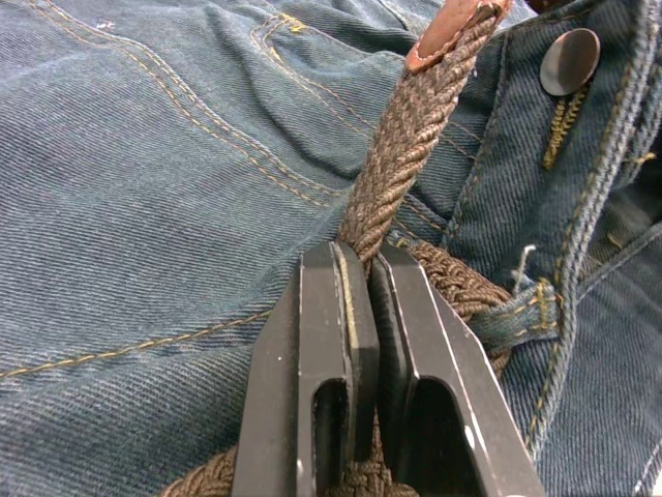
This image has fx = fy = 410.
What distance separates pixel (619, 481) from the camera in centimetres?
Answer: 9.7
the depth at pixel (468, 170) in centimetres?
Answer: 12.8
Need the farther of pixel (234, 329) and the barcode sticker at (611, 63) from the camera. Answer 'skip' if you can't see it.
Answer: skip
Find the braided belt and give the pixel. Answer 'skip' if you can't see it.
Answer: (404, 156)
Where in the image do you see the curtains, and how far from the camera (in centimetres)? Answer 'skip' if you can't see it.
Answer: skip
